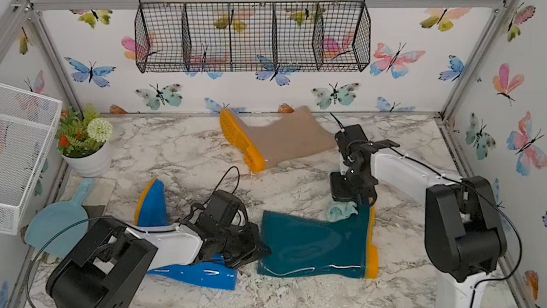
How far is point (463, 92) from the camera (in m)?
1.17
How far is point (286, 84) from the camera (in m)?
1.19
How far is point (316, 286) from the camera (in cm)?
89.1
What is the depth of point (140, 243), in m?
0.51
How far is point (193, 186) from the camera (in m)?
1.07
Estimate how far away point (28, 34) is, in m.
1.00
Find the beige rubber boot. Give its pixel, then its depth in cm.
(261, 148), 107.1 cm
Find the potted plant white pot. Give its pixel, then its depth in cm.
(95, 162), 102.0 cm
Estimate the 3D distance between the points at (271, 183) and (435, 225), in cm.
55.4
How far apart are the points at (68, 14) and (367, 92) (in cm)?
87.6
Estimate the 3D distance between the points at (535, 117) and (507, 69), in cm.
15.8
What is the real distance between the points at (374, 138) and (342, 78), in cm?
20.5
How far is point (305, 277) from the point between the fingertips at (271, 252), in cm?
9.8
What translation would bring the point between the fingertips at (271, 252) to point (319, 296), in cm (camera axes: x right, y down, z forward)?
10.7, 9.2, -3.2
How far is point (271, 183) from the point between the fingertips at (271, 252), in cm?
22.0
